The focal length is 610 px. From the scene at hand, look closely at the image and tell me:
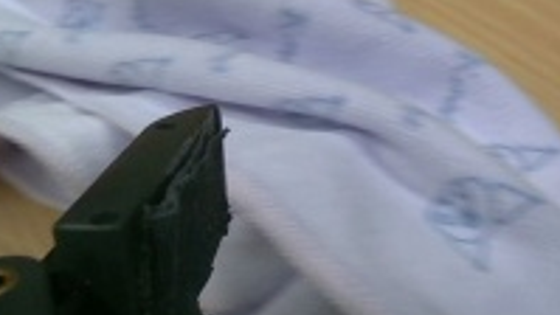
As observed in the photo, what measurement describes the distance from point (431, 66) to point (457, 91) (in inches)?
0.57

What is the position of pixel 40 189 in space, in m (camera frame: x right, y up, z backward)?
(-0.088, -0.011, -0.246)

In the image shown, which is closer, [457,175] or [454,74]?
[457,175]

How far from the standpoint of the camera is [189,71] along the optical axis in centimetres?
21.9

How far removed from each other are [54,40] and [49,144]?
0.158 feet

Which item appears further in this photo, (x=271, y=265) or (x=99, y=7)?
(x=99, y=7)

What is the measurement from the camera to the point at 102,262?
7.0 cm

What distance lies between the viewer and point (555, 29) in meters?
0.297

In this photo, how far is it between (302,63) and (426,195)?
8.4 cm

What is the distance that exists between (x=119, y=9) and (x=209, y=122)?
0.176m

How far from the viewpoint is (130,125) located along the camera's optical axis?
0.209 meters

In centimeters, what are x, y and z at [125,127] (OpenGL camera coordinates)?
(-4.9, 1.0, -20.9)

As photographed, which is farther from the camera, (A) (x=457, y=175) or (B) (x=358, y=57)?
(B) (x=358, y=57)

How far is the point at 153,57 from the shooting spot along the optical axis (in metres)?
0.223

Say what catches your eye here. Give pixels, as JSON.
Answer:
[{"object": "cloth", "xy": [341, 184]}]

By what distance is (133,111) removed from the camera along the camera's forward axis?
213 millimetres

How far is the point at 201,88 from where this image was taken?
0.218 meters

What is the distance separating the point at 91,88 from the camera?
0.743ft
